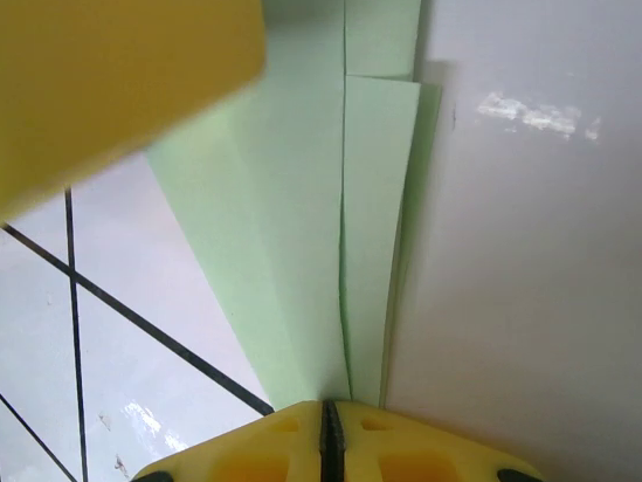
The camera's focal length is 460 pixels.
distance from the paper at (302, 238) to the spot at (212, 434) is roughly 7 centimeters
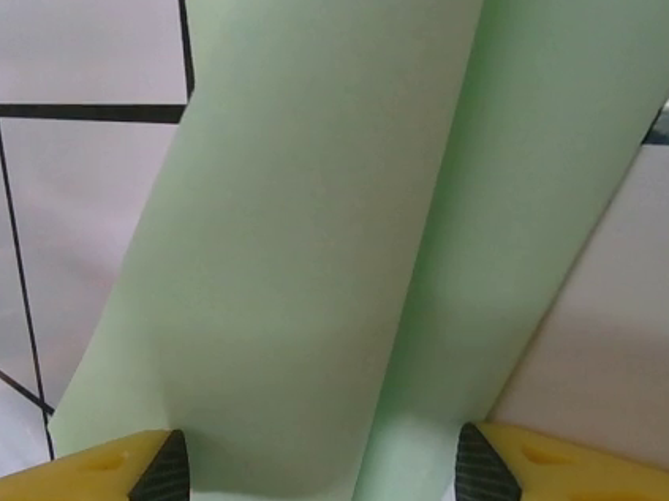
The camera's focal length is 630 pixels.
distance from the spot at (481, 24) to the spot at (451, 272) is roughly 3 centimeters
